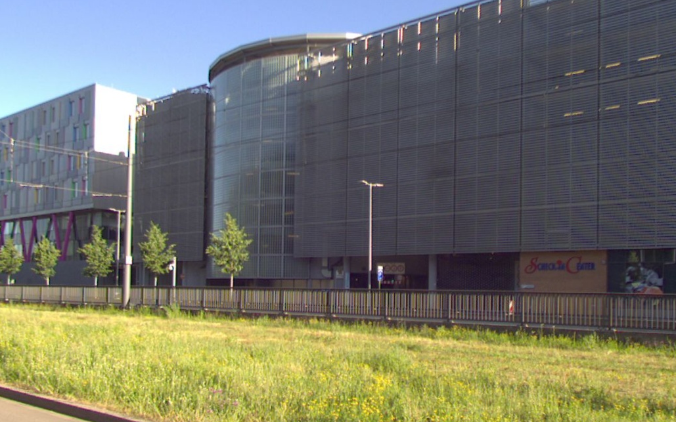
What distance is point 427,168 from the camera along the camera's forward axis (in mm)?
54273

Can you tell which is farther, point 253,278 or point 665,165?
point 253,278

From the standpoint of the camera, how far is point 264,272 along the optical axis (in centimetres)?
6307

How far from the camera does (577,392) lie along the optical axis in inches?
360

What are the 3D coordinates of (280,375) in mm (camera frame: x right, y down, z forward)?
(-918, 2586, 10370)

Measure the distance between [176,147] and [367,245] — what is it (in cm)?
3141

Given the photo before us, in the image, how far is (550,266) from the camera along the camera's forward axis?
46.4 meters

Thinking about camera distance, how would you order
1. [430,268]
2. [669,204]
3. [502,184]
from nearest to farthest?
[669,204]
[502,184]
[430,268]

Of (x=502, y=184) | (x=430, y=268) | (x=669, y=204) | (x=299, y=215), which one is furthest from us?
(x=430, y=268)

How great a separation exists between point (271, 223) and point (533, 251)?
2603 centimetres

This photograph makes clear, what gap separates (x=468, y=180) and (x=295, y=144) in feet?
63.3

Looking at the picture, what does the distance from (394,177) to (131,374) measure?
4697 cm

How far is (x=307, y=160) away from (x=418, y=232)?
15229 millimetres

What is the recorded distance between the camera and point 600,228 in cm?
4405

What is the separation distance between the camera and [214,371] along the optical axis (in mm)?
9985

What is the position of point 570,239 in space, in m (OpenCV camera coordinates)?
(17.67, 2.21, 50.61)

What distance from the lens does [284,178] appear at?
63.4 meters

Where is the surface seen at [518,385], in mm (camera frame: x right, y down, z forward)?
(2620, 2470, 9451)

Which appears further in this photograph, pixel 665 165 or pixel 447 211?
pixel 447 211

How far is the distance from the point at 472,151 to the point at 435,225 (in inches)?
243

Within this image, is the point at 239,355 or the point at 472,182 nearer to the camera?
the point at 239,355

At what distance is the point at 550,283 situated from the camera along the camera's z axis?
4630 cm

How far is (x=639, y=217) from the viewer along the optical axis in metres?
42.6
